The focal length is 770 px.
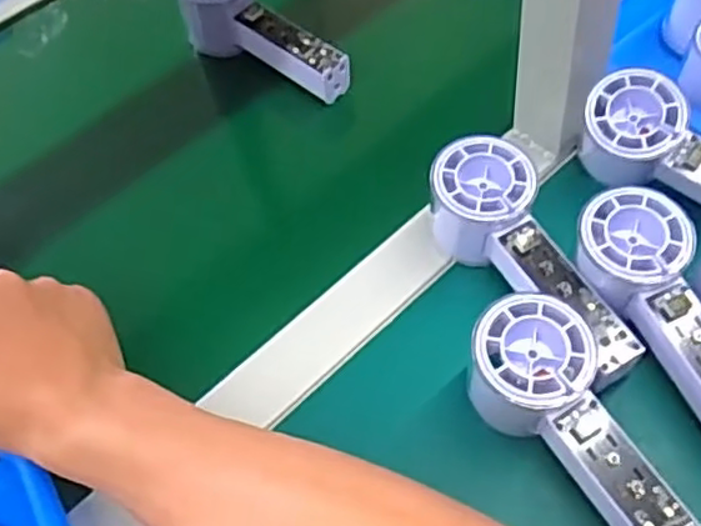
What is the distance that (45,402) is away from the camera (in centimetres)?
36.2

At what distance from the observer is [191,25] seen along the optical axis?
597 millimetres

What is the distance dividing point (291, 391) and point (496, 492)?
4.82 inches

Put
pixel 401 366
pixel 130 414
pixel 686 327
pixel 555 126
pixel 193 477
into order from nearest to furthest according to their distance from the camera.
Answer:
pixel 193 477 → pixel 130 414 → pixel 686 327 → pixel 401 366 → pixel 555 126

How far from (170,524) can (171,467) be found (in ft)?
0.072

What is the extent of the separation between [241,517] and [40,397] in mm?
129

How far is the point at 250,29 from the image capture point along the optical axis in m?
0.571

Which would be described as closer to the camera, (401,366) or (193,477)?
(193,477)

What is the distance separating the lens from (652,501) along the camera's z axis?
339 mm

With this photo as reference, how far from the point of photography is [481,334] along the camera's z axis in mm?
367

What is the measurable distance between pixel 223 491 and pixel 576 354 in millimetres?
172

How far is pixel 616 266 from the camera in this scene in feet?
1.269

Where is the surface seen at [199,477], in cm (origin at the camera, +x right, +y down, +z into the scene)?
(-6.0, 8.5, 31.2)

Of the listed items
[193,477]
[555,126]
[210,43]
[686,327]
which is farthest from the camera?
[210,43]

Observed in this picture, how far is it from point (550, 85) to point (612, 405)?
19.2cm

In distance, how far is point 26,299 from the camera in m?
0.394

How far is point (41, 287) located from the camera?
40.8 centimetres

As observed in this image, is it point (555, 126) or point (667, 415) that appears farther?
point (555, 126)

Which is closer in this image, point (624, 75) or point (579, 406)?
point (579, 406)

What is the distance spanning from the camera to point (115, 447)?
13.22 inches

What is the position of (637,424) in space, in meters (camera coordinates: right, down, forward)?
(0.150, 0.084, 0.399)

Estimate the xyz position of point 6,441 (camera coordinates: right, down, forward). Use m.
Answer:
(-0.161, 0.084, 0.371)

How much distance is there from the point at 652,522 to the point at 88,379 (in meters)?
0.265
